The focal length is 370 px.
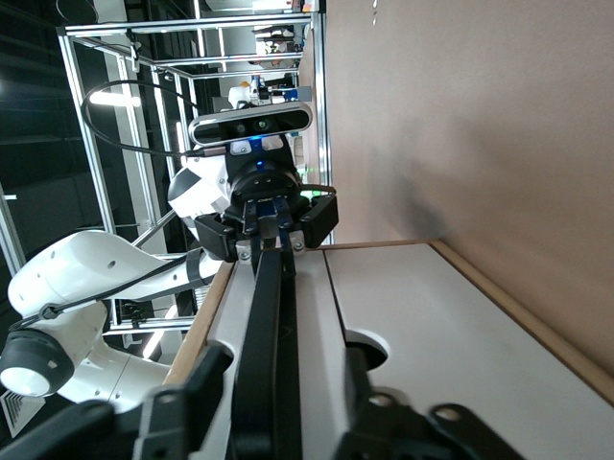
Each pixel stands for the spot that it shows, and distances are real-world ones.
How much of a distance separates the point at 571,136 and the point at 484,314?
0.105 meters

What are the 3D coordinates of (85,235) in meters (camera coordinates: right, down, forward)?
(-0.312, 0.005, 0.514)

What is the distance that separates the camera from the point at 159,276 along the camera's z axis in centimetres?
54.6

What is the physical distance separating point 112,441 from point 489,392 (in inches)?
5.55

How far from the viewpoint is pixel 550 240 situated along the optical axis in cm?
20.1

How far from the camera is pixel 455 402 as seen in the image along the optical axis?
150mm

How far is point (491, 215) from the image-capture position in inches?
10.19

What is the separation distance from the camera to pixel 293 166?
0.366 meters

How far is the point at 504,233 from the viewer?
0.804 feet

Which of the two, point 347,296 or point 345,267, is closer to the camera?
point 347,296

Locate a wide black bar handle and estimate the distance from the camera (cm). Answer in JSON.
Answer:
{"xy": [267, 315], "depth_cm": 16.3}

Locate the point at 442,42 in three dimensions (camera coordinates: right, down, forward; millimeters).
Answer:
(115, -163, 318)

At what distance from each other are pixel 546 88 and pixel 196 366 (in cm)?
21.8

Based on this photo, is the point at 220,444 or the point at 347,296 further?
the point at 347,296

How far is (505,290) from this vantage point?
248 mm

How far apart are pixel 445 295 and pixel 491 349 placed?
0.204 feet

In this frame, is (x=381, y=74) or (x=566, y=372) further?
(x=381, y=74)

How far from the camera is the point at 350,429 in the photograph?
9.8 centimetres
